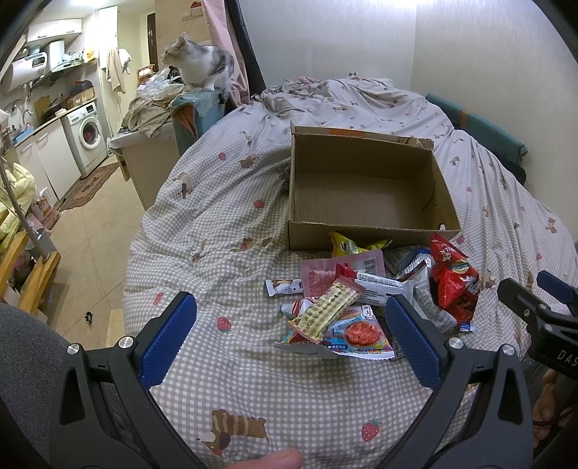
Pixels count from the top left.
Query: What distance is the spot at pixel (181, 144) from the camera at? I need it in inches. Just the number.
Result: 20.3
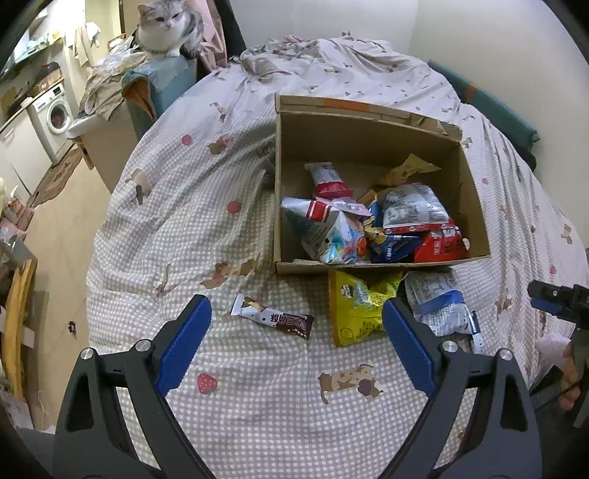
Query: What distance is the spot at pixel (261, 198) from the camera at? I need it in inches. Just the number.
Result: 13.4
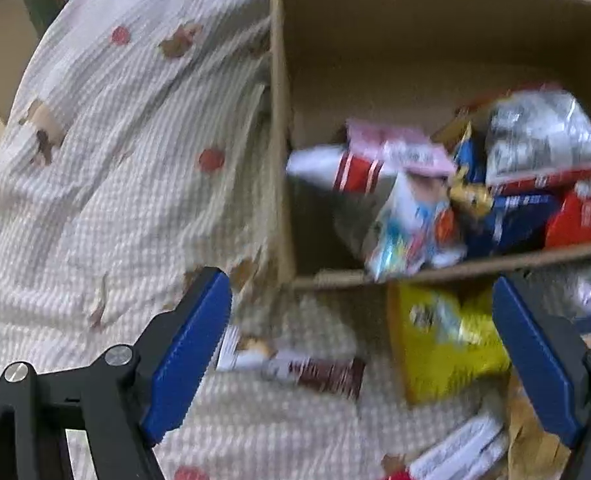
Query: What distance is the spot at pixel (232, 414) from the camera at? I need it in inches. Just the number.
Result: 9.1
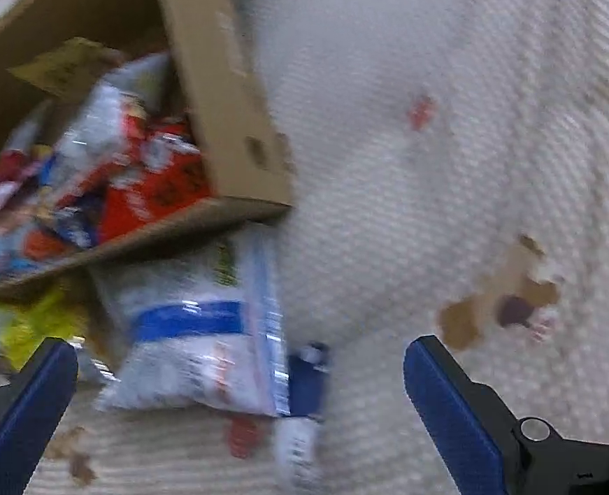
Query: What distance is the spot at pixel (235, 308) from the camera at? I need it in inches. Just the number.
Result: 8.6
